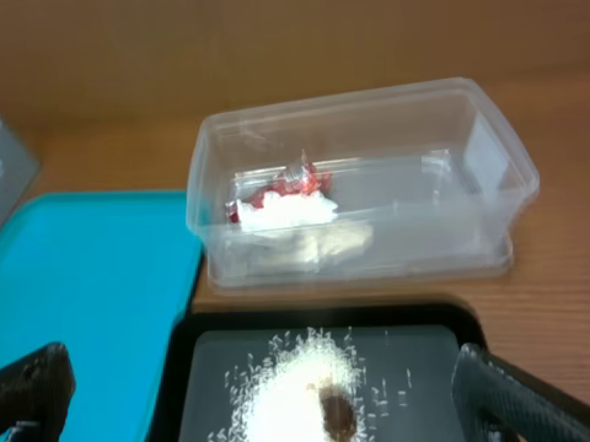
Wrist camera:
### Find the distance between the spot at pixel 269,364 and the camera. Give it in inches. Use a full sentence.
Looking through the camera, the spot at pixel 269,364 is about 14.6 inches away.

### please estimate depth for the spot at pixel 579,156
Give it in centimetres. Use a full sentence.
The spot at pixel 579,156 lies at roughly 50.7 centimetres from the camera.

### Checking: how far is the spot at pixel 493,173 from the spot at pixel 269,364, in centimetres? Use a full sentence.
As the crow flies, the spot at pixel 493,173 to the spot at pixel 269,364 is 29.4 centimetres.

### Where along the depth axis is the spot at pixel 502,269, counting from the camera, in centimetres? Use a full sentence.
The spot at pixel 502,269 sits 41.6 centimetres from the camera.

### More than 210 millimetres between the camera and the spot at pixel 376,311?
Yes

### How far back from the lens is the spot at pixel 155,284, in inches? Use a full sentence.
The z-distance from the camera to the spot at pixel 155,284 is 17.6 inches.

